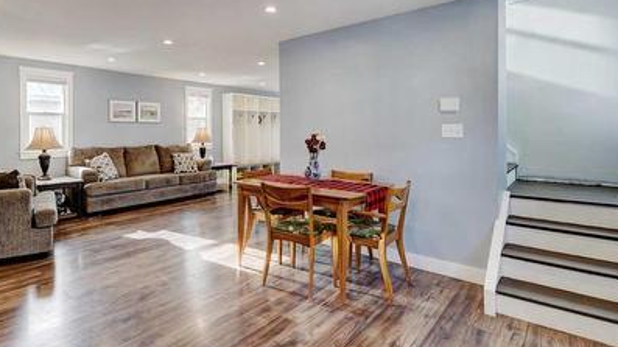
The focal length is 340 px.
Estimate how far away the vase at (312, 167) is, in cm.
346.9
